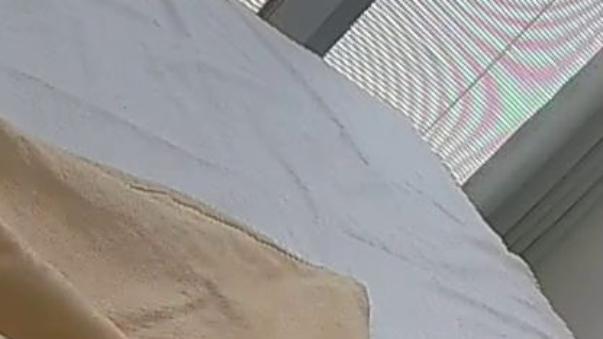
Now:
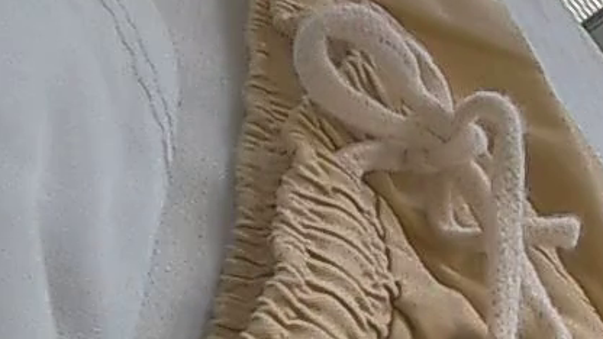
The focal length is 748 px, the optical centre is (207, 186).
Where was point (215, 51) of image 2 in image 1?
out of view
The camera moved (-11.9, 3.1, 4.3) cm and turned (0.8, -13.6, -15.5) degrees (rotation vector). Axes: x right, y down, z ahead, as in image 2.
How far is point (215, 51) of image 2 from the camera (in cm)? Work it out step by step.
In image 1: out of view, so can't triangulate
Depth by eye ≈ 18.8 cm
